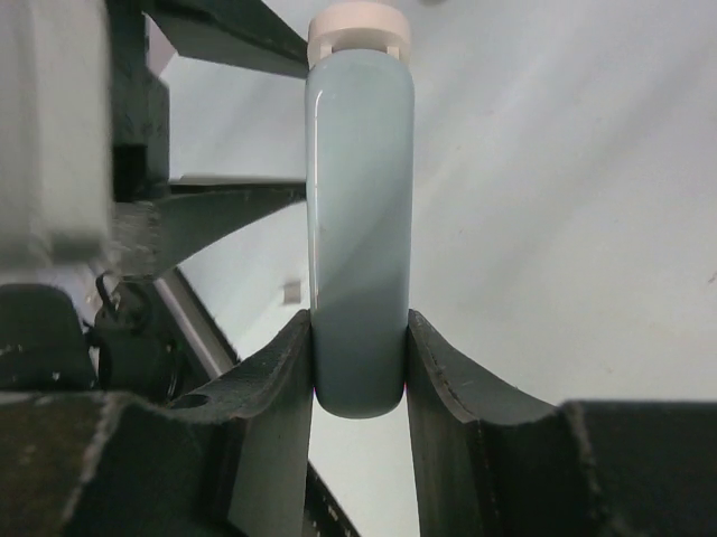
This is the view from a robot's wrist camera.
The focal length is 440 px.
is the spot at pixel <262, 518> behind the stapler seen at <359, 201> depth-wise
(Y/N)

N

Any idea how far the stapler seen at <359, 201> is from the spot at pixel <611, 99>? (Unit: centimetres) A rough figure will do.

20 centimetres

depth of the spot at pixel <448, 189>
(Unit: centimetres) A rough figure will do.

28 centimetres

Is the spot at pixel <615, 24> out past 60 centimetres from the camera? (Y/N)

N

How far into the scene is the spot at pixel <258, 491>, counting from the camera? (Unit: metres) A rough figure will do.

0.07 metres

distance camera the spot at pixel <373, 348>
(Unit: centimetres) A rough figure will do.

13 centimetres

